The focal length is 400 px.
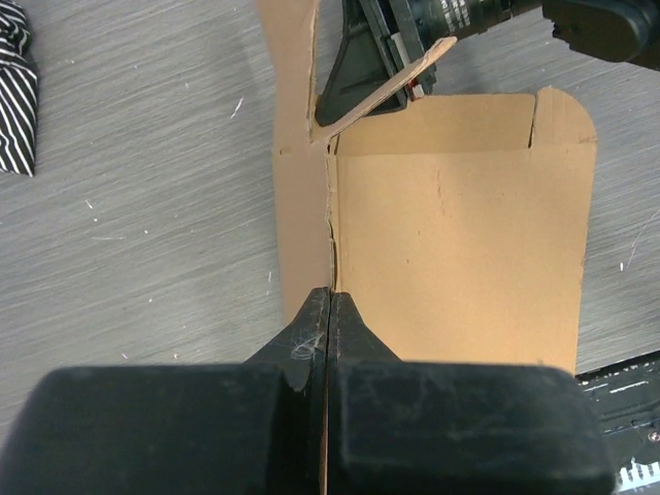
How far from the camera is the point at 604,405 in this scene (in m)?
0.42

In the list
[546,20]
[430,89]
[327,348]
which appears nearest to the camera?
[327,348]

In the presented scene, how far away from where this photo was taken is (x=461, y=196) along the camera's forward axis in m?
0.40

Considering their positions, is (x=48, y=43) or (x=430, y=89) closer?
(x=430, y=89)

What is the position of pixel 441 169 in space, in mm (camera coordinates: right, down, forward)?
(110, -79, 400)

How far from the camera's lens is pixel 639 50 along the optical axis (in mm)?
189

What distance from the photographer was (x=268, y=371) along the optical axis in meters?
0.04

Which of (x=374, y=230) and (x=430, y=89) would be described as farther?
(x=374, y=230)

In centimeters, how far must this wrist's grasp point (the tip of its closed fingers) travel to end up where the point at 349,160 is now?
26.9

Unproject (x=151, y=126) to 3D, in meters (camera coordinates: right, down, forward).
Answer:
(-0.183, -0.126, 0.412)

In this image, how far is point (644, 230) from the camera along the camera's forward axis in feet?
1.32

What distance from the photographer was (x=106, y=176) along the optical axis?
0.42 metres

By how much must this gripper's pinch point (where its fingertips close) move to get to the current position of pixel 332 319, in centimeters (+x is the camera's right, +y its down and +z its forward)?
(0.3, 0.2, -3.8)

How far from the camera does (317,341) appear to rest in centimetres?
9.5

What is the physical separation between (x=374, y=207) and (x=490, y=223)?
117mm

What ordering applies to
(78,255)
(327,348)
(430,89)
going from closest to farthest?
(327,348), (430,89), (78,255)

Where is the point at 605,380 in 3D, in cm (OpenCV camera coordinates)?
(28.8, 13.7, 41.8)

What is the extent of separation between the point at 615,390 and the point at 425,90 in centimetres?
37.4

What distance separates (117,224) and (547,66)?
0.46 metres

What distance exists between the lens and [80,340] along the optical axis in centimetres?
43.8

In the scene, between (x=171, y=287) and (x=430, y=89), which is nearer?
(x=430, y=89)

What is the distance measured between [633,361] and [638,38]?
35.9cm

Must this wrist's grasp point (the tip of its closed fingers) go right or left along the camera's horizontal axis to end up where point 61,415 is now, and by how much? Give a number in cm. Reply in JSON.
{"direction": "left", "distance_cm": 2.0}

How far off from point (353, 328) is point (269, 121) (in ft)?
1.13

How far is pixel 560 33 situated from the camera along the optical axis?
217mm

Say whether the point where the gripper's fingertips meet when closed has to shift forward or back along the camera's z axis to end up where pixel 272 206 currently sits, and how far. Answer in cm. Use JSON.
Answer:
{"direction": "forward", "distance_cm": 26.6}

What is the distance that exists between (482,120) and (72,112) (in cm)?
41.5
